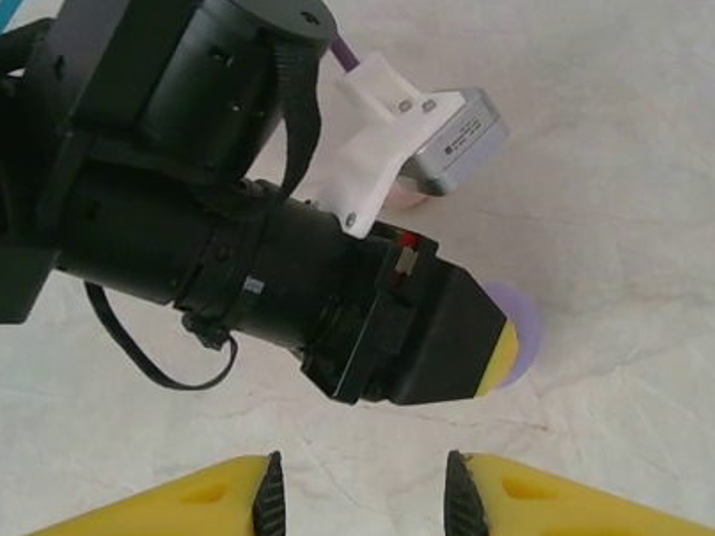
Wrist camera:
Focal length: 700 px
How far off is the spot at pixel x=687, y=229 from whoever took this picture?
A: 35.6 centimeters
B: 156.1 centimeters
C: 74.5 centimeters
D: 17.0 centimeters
A: 35.6 centimeters
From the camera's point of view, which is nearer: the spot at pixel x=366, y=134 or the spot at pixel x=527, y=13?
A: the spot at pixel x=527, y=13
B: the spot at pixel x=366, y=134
B: the spot at pixel x=366, y=134
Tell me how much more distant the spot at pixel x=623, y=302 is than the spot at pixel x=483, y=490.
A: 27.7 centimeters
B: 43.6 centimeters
A: 27.7 centimeters
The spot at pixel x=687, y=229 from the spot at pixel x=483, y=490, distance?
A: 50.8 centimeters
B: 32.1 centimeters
B: 32.1 centimeters
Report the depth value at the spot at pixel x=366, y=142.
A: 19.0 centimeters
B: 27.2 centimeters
B: 27.2 centimeters
